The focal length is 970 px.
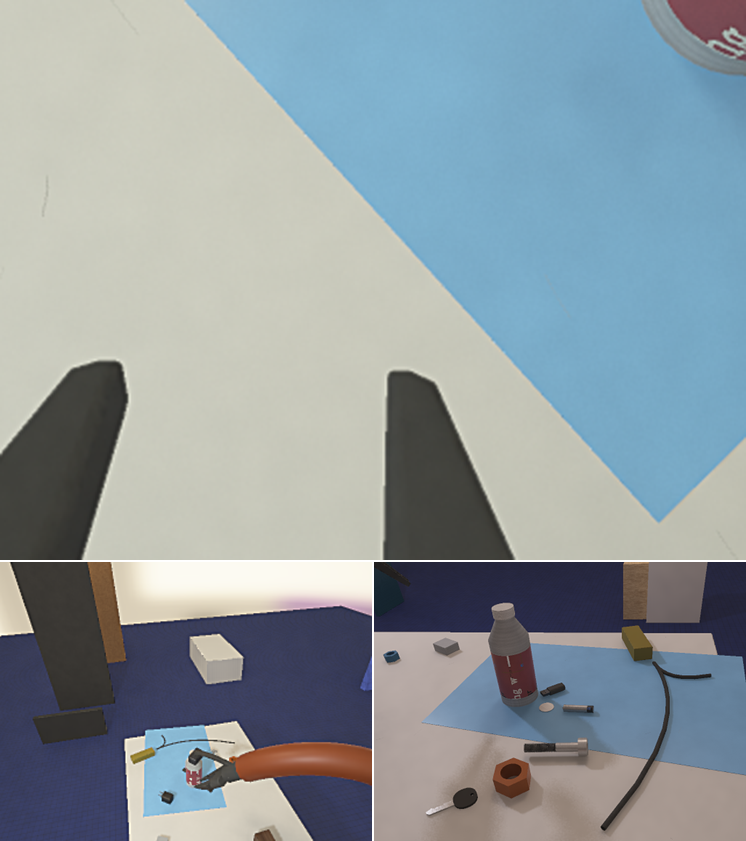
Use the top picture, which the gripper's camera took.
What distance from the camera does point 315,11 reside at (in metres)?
0.260

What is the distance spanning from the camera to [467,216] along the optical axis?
262 mm

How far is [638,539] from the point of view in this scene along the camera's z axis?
26.5 centimetres

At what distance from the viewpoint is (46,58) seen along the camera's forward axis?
0.257 meters

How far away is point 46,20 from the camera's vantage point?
257 millimetres

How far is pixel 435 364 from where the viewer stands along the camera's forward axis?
262mm

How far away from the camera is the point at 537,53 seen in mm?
264

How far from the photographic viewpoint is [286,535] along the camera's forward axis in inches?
10.22
